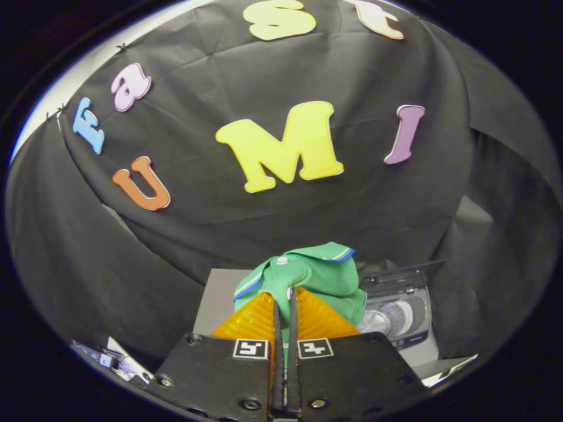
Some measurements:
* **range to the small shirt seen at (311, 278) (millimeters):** 139
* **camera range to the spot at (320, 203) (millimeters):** 753
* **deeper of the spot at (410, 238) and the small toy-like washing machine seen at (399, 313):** spot at (410, 238)
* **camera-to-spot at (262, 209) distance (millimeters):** 772
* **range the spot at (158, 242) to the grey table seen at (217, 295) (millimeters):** 692
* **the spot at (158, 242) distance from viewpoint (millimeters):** 933
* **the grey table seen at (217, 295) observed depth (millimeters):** 503
